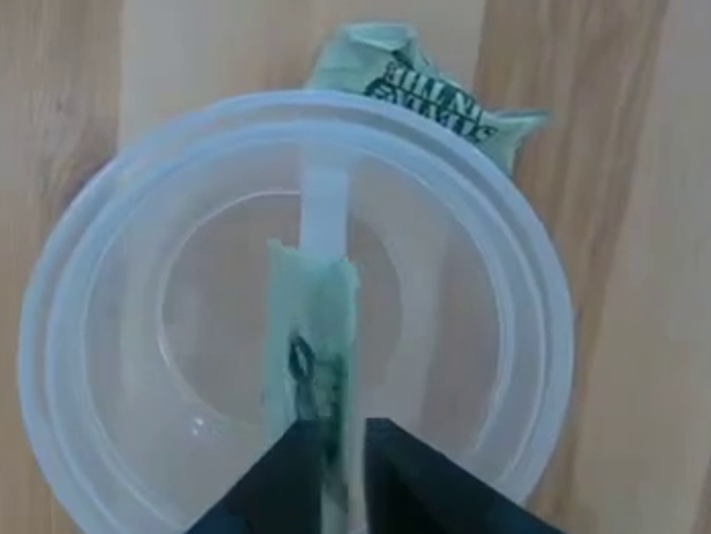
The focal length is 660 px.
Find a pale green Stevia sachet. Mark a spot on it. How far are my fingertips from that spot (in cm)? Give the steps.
Where the fingertips would meet: pixel (349, 451), depth ≈ 11.0 cm
Pale green Stevia sachet: pixel (371, 64), depth ≈ 16.1 cm
Ahead = object depth − fingertip depth = 16.1 − 11.0 = 5.1 cm
Right of the fingertips ≈ 1.0 cm
Down from the fingertips ≈ -8.6 cm
Straight-line distance = √(ahead² + right² + down²) = √(5.1² + 1.0² + (-8.6)²) = 10.0 cm
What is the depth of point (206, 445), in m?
0.186
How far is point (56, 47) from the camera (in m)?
0.160
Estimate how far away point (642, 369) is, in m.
0.192
